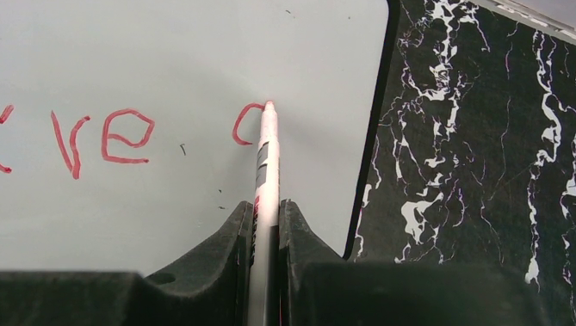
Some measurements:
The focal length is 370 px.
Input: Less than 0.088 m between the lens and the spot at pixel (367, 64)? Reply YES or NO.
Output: NO
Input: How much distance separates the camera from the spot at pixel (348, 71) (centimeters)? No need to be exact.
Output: Roughly 19 cm.
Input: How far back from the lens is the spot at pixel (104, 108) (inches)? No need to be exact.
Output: 7 in.
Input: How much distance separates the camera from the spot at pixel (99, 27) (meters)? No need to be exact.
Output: Maybe 0.15 m.
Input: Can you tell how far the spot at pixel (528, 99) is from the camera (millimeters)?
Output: That's 419 mm.
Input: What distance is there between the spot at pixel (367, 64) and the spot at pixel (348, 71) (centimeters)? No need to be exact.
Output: Estimated: 1 cm.
